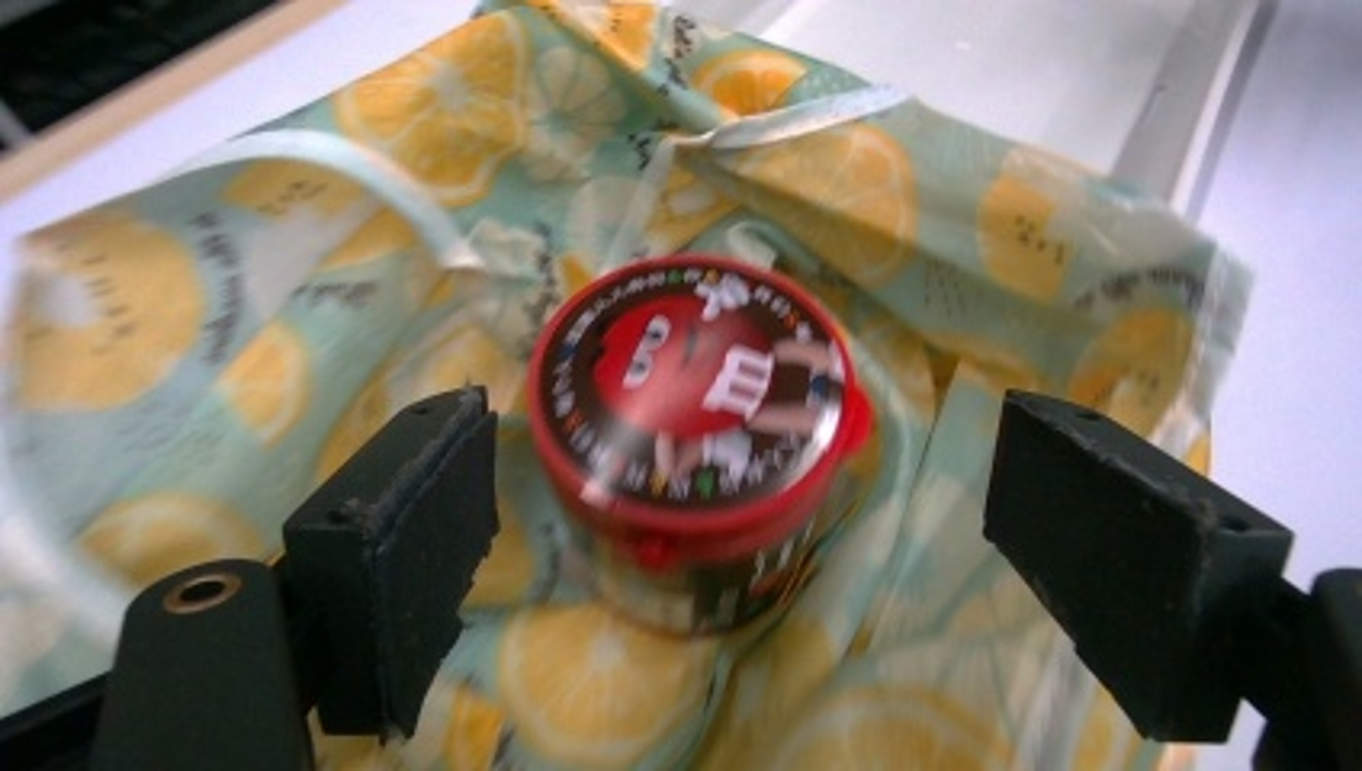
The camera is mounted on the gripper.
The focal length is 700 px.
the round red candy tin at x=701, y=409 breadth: 61 mm
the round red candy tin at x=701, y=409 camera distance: 130 mm
